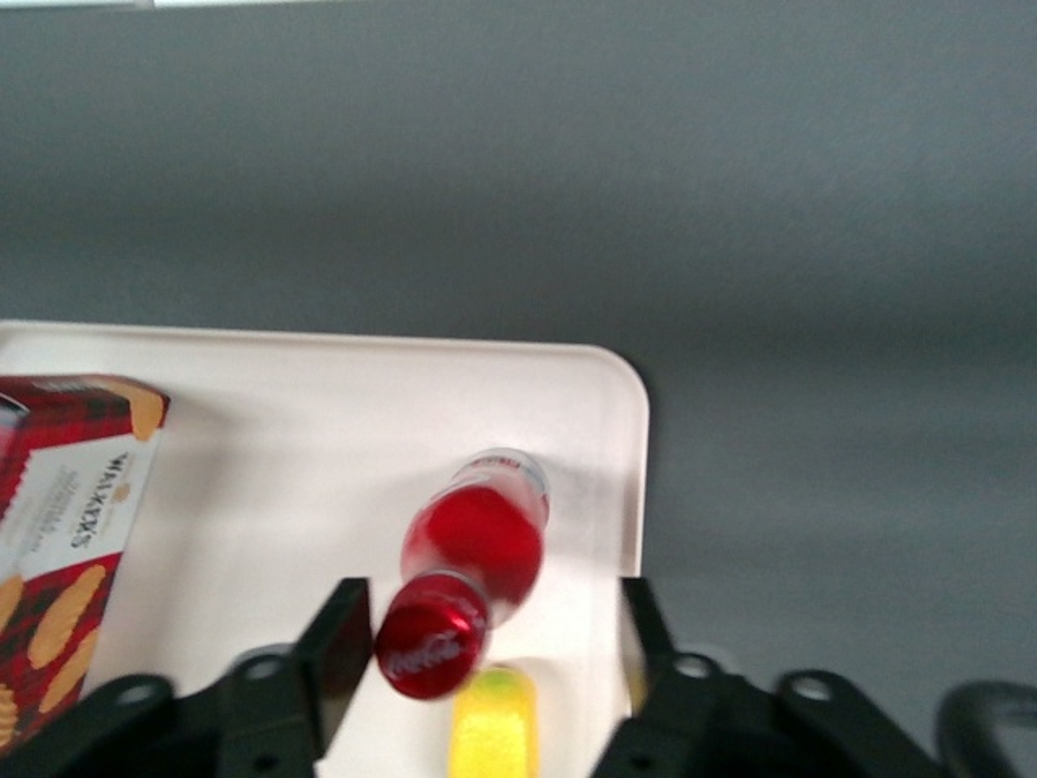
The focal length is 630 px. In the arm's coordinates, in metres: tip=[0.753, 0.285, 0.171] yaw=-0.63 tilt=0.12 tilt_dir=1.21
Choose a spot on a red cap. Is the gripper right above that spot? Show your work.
Red cap: pixel (430, 641)
Spot straight below the gripper: (489, 597)
Error right in the image ≈ -0.014 m
Error up in the image ≈ -0.006 m
Image right, in the arm's axes = (cos(yaw), sin(yaw)) = (cos(-0.63), sin(-0.63)) = (0.808, -0.589)
Image up, in the arm's axes = (-sin(yaw), cos(yaw)) = (0.589, 0.808)
Move = error right · image right + error up · image up = -0.014 · (0.808, -0.589) + (-0.006) · (0.589, 0.808) = (-0.015, 0.003) m
Target = tip + move = (0.753, 0.285) + (-0.015, 0.003) = (0.738, 0.288) m
Distance to move = √((-0.015)² + 0.003²) = 0.015 m
Lined up (within 0.02 m)? 0.015 < 0.02, so yes
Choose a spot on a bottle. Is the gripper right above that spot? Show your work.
Bottle: pixel (473, 543)
Spot straight below the gripper: (489, 597)
Error right in the image ≈ -0.009 m
Error up in the image ≈ 0.005 m
Image right, in the arm's axes = (cos(yaw), sin(yaw)) = (cos(-0.63), sin(-0.63)) = (0.808, -0.589)
Image up, in the arm's axes = (-sin(yaw), cos(yaw)) = (0.589, 0.808)
Move = error right · image right + error up · image up = -0.009 · (0.808, -0.589) + 0.005 · (0.589, 0.808) = (-0.004, 0.009) m
Target = tip + move = (0.753, 0.285) + (-0.004, 0.009) = (0.749, 0.294) m
Distance to move = √((-0.004)² + 0.009²) = 0.010 m
Lined up (within 0.02 m)? 0.010 < 0.02, so yes
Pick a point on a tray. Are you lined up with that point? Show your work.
Tray: pixel (308, 444)
Spot straight below the gripper: (489, 597)
Error right in the image ≈ -0.117 m
Error up in the image ≈ 0.023 m
Image right, in the arm's axes = (cos(yaw), sin(yaw)) = (cos(-0.63), sin(-0.63)) = (0.808, -0.589)
Image up, in the arm's axes = (-sin(yaw), cos(yaw)) = (0.589, 0.808)
Move = error right · image right + error up · image up = -0.117 · (0.808, -0.589) + 0.023 · (0.589, 0.808) = (-0.081, 0.087) m
Target = tip + move = (0.753, 0.285) + (-0.081, 0.087) = (0.672, 0.372) m
Distance to move = √((-0.081)² + 0.087²) = 0.119 m
Lined up (within 0.02 m)? 0.119 ≥ 0.02, so no
